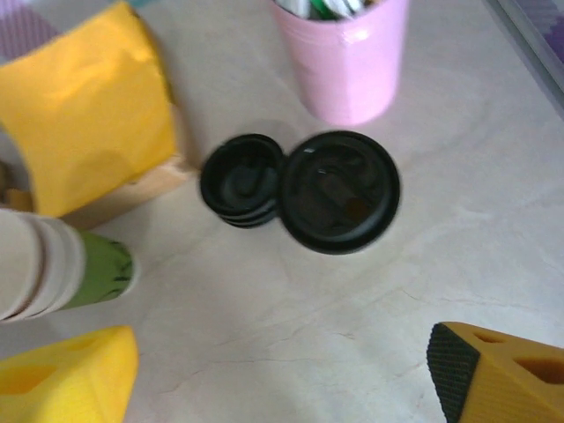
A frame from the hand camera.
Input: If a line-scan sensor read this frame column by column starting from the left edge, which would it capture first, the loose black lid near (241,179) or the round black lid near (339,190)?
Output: the loose black lid
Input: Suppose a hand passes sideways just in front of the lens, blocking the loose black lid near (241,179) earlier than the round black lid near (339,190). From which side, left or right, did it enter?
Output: left
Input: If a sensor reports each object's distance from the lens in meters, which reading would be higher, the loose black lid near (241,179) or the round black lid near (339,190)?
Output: the loose black lid
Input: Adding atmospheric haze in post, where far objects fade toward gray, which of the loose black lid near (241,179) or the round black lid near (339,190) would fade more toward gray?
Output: the loose black lid
